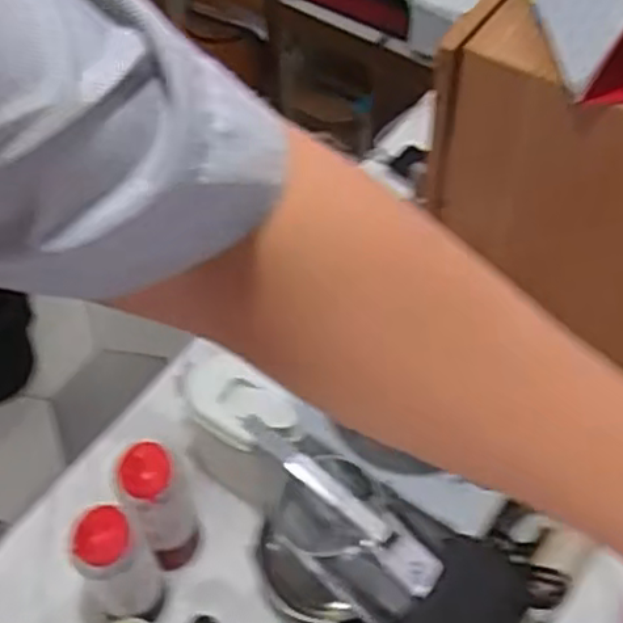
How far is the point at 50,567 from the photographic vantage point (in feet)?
3.55

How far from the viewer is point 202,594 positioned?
1053 millimetres

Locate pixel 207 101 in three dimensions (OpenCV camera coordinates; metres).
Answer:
(-0.031, -0.062, 0.250)

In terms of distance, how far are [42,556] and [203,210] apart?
95.5 centimetres

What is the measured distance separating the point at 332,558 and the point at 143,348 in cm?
143.6

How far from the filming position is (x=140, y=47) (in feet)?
0.78

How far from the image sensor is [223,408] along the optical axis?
1.02 m

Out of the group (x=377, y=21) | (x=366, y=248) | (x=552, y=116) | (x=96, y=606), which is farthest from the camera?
(x=377, y=21)

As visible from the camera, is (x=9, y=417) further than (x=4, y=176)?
Yes

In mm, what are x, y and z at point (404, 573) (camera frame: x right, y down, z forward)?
(90, 255, 882)

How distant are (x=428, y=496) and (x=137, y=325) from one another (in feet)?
4.29

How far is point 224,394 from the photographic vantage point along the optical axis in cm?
101.7

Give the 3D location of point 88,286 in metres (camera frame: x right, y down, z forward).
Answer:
(-0.069, -0.008, 0.262)

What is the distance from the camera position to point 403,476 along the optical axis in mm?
1059

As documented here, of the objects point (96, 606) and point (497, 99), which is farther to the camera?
point (96, 606)

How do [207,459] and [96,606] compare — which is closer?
[96,606]

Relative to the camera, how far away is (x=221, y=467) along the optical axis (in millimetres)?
1151

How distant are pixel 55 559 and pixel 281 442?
1.162ft

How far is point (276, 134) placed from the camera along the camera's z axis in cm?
27.6

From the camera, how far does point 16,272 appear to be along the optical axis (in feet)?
0.82

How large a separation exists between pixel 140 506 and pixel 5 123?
0.76 m

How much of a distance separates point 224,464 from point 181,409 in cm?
9.4

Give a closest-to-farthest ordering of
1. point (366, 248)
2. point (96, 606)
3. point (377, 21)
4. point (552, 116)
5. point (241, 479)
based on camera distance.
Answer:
point (366, 248) < point (552, 116) < point (96, 606) < point (241, 479) < point (377, 21)
